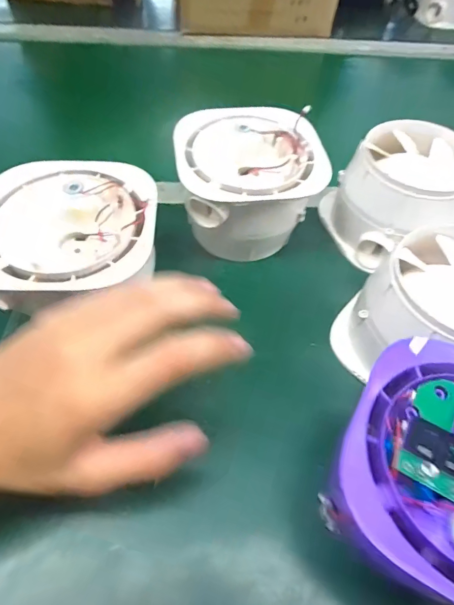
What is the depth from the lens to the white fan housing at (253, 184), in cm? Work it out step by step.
Opposite edges: (176, 172), (332, 172)
Real size across the line of sight ≈ 16.1 cm
Apparent size = 332 - 176 = 156 px
Focal length ≈ 390 px
Depth = focal length · real size / apparent size = 390 · 16.1 / 156 = 40.3 cm
